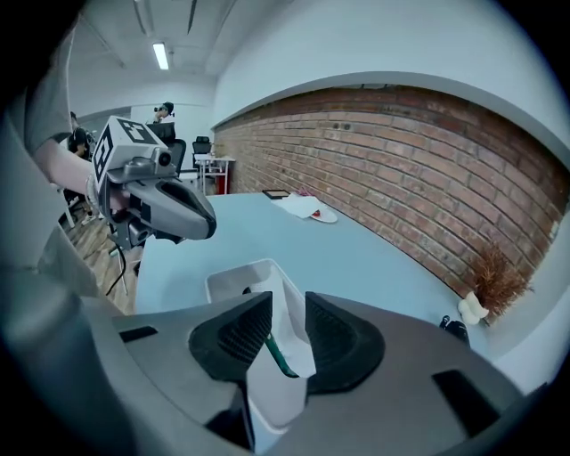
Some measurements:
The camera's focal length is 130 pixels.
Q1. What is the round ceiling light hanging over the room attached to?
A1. The lit ceiling light is long and straight, not round.

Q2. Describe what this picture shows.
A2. A wide-angle view from a gripper shows a pale blue tabletop with a white tray and a few items on it, another handheld gripper at the left, a brick wall at the right and people in the background.

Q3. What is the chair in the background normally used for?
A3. It is used for sitting on.

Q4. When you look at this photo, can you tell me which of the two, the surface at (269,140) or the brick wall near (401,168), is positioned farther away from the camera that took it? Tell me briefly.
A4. The surface at (269,140) is deeper.

